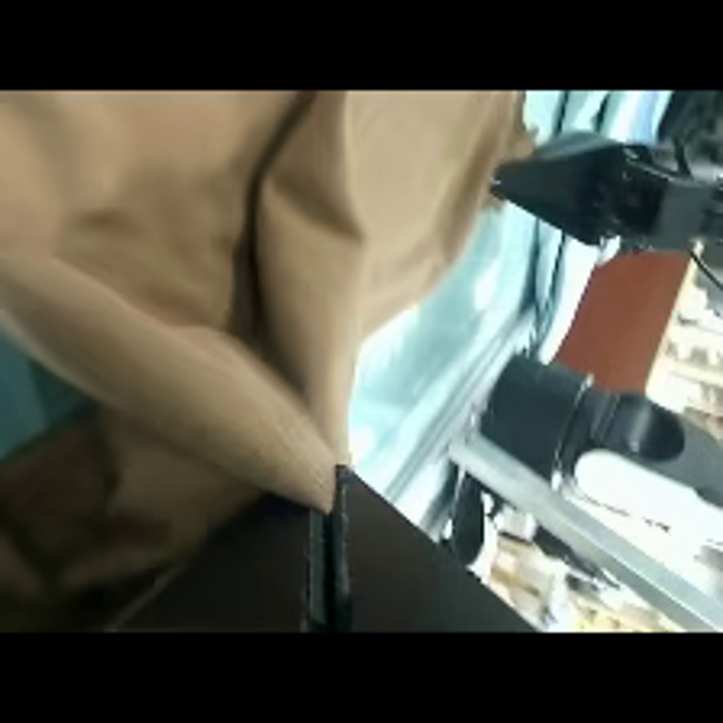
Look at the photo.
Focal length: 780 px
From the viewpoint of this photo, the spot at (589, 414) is 0.65 meters away.
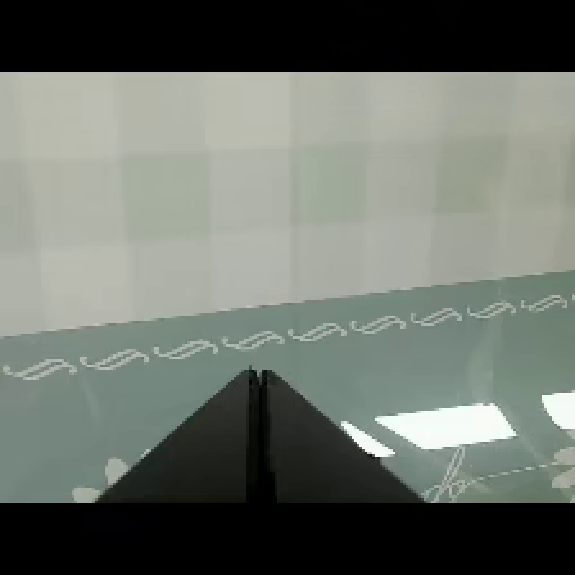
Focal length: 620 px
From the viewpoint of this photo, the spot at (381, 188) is 0.31 meters away.
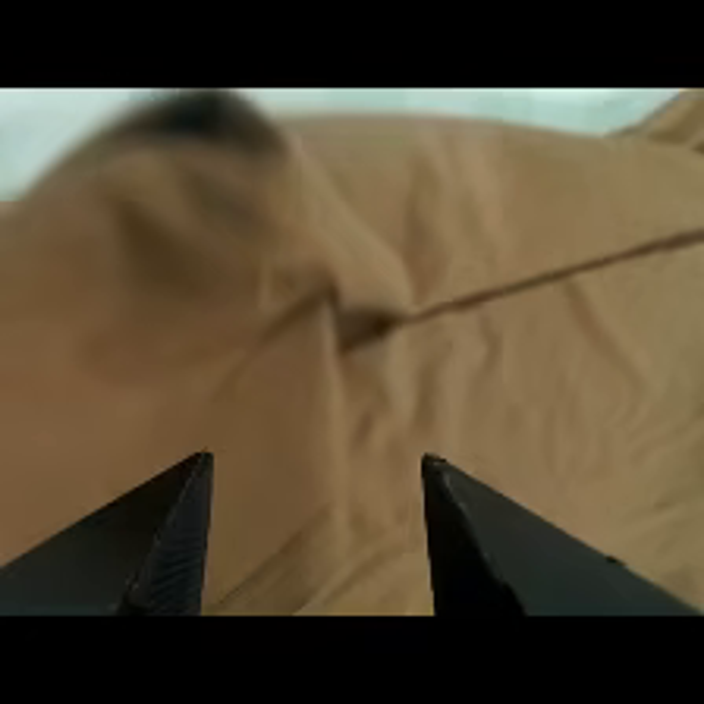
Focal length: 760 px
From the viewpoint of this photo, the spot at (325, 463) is 0.30 meters away.
